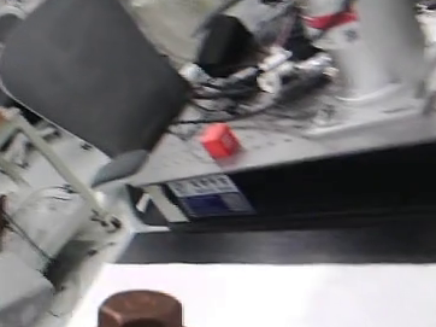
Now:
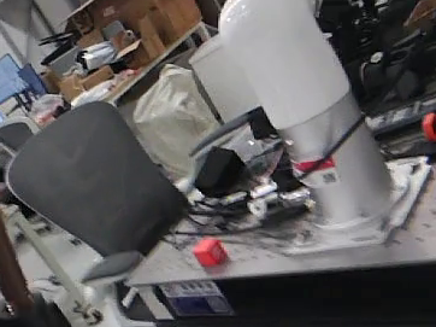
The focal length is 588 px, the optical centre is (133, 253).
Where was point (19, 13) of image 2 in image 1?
out of view
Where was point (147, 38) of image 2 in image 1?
out of view
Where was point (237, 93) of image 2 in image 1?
out of view
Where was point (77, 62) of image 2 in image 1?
out of view
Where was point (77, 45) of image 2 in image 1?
out of view
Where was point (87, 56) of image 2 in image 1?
out of view
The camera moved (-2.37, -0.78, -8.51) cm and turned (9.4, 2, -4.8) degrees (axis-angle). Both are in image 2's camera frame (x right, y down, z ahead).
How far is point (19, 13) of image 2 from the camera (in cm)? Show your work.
Same point in image 1: out of view, so can't triangulate
Depth ≈ 547.2 cm
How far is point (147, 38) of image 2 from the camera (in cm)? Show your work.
Same point in image 1: out of view, so can't triangulate
Depth ≈ 400.5 cm
